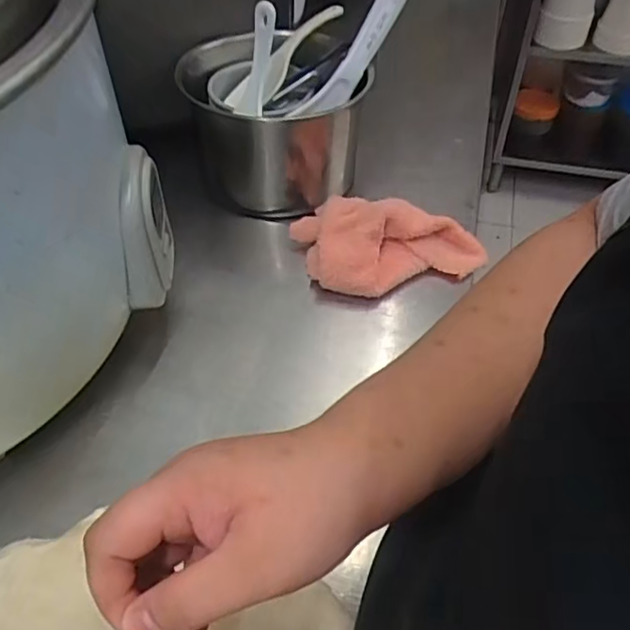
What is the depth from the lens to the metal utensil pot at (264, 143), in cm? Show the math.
Opposite edges: (174, 77), (375, 77)
Real size parallel to the image plane ~ 21.0 cm
Apparent size = 375 - 174 = 201 px
Focal length ~ 610 px
Depth = focal length * real size / apparent size = 610 * 21.0 / 201 = 63.7 cm
